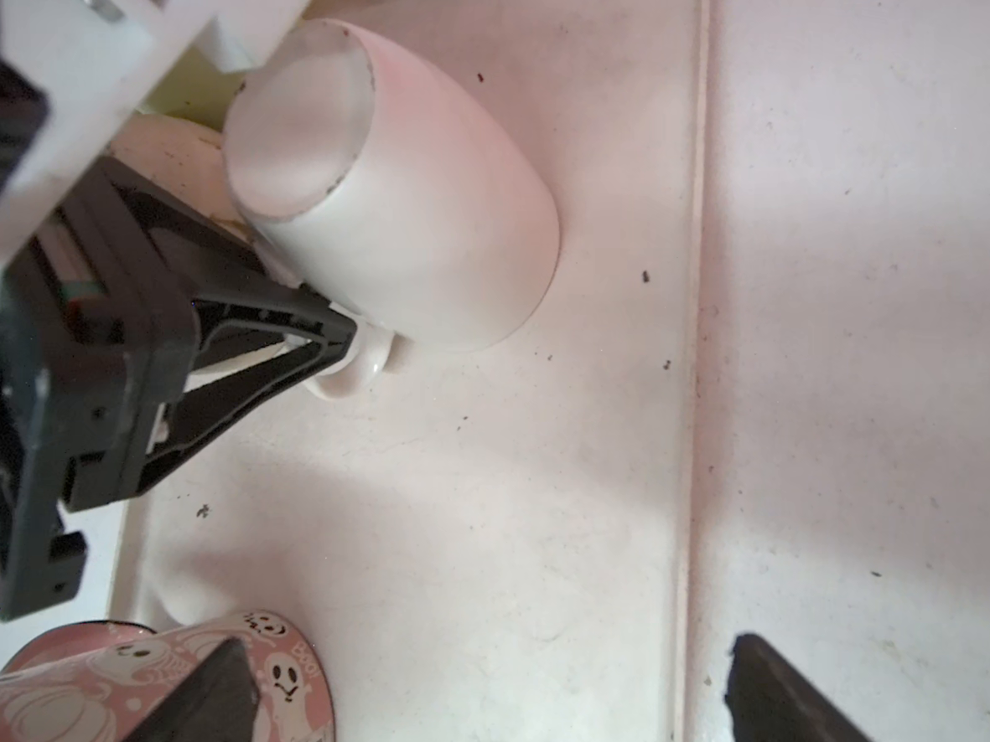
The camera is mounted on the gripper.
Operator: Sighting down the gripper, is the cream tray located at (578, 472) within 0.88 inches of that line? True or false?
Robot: False
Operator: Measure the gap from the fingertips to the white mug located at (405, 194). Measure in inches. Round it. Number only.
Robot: 4
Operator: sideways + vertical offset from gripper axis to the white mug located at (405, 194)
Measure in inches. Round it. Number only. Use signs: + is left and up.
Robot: (+1, +2)
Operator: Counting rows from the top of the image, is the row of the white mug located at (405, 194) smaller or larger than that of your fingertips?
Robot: Smaller
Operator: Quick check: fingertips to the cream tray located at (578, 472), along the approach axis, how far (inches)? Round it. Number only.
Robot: 4
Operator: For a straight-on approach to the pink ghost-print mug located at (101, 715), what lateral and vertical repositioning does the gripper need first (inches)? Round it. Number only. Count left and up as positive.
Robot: (+4, -3)
